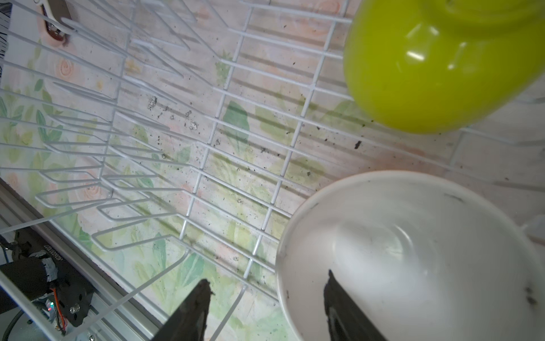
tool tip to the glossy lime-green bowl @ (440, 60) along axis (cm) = 4.6
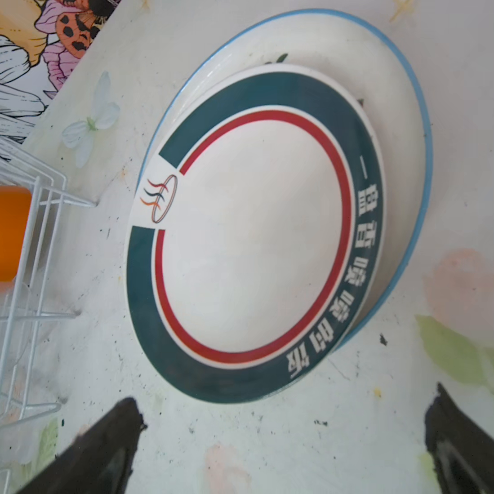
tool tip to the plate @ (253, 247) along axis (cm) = 9.9
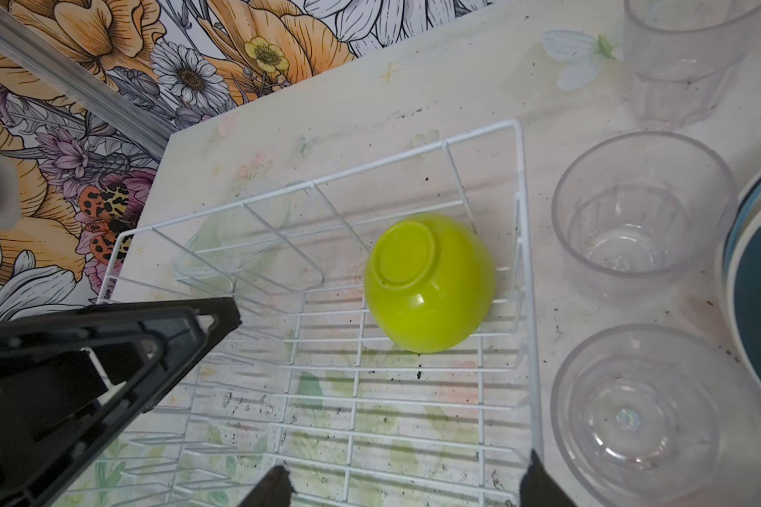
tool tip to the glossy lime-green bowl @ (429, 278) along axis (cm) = 15.5
